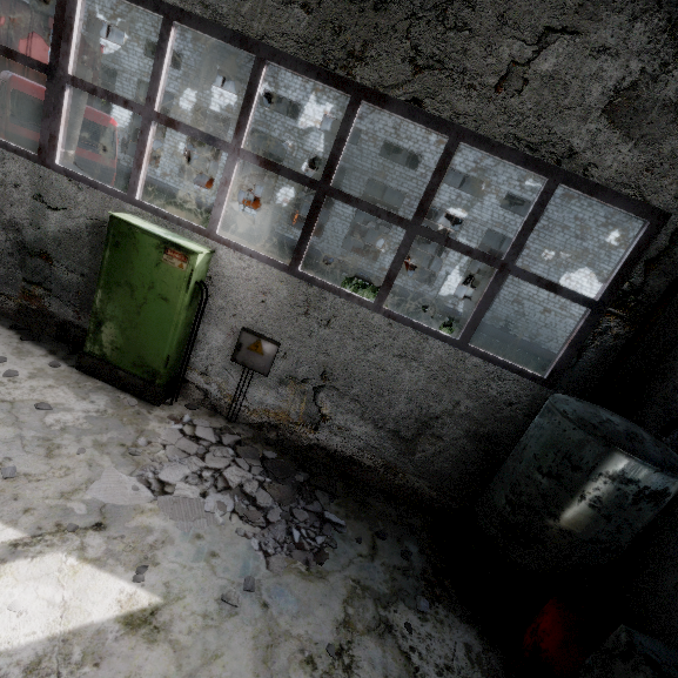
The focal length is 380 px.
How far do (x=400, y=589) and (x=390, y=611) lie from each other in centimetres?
37

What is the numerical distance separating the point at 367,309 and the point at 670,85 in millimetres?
4126

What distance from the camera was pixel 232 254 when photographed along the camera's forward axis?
543 cm

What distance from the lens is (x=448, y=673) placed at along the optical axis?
3.72 metres

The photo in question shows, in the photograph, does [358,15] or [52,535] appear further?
[358,15]

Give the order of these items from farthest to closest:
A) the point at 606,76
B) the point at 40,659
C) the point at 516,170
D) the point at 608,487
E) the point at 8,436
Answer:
the point at 516,170 → the point at 606,76 → the point at 8,436 → the point at 608,487 → the point at 40,659

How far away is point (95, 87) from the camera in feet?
16.8

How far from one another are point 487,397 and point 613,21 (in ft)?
14.8

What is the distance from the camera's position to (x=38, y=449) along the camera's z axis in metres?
4.11

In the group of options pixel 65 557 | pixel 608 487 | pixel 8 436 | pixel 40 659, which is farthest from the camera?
pixel 8 436

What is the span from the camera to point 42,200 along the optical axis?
557 centimetres

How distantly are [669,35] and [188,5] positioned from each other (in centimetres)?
545

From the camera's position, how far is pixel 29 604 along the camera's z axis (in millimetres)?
2808

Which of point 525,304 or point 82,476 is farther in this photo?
point 525,304

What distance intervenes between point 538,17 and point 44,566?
7.37m

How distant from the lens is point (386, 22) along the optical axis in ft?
14.9

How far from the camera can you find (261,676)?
302 centimetres

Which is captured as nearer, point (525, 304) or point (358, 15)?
point (358, 15)

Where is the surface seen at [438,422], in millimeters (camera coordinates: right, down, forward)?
(1498, 1270, 5689)

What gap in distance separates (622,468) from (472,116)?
13.7 ft

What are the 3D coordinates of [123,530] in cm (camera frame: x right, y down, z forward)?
(-219, 195, 367)

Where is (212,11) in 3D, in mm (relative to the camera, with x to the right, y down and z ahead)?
(-1563, -4007, 4706)

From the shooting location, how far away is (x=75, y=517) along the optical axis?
358 centimetres
